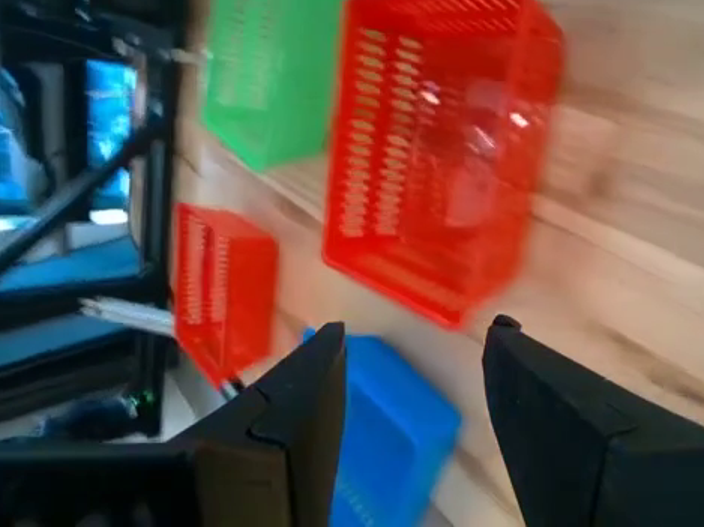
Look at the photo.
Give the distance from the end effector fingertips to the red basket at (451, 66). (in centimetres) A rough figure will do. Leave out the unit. 22
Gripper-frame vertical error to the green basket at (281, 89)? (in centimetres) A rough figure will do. up by 5
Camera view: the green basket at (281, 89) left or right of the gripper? left
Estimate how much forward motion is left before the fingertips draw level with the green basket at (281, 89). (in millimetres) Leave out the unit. 246
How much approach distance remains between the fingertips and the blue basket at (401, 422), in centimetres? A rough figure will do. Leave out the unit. 13
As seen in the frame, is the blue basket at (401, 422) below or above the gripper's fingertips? below
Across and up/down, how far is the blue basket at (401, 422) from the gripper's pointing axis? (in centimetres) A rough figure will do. right by 1 / down by 13
